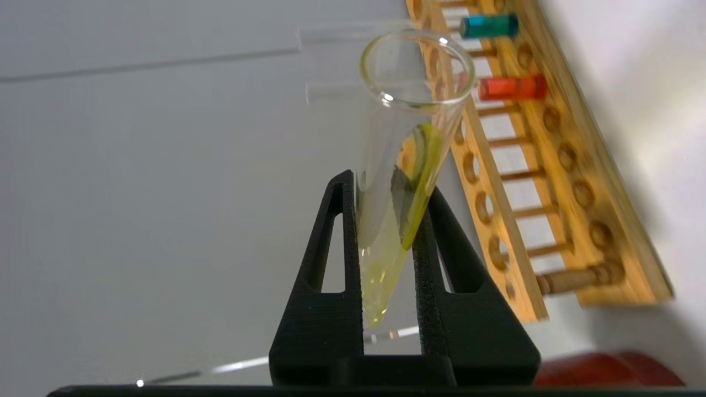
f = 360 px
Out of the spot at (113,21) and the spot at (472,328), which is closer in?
spot at (472,328)
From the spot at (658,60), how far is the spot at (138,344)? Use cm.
49.9
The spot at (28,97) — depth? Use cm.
45.7
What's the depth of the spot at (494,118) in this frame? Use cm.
36.1
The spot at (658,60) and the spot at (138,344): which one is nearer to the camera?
spot at (658,60)
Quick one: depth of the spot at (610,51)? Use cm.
22.1
